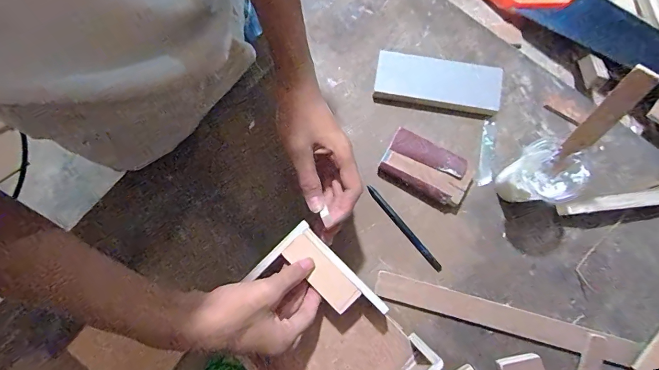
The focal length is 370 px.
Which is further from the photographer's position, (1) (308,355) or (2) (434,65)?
(2) (434,65)

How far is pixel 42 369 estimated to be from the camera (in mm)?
443

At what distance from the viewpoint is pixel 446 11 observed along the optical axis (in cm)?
54.8

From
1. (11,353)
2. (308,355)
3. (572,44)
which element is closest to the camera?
(308,355)

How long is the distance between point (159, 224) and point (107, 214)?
0.203ft

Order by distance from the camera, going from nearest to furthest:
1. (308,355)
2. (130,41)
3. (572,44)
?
(130,41), (308,355), (572,44)

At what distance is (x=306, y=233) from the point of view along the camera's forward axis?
383 mm

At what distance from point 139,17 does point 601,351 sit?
0.595m

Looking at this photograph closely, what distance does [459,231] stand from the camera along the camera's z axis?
0.483 metres

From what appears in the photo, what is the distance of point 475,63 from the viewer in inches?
20.55

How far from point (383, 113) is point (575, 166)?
9.20 inches

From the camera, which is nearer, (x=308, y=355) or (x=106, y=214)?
(x=308, y=355)

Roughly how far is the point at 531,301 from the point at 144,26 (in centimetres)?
51.2

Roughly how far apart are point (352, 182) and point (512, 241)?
25.5cm

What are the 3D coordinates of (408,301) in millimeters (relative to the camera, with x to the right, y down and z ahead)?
(100, 147, 461)

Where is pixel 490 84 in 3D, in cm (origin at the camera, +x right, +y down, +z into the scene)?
(22.3, -14.0, 51.3)

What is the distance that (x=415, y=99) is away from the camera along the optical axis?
0.512 metres

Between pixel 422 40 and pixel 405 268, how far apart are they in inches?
12.82

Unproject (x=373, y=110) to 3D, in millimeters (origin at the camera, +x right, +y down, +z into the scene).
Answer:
(61, -103, 509)

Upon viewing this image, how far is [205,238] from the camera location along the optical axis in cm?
48.1

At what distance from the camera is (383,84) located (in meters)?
0.508

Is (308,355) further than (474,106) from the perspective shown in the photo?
No

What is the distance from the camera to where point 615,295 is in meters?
0.461
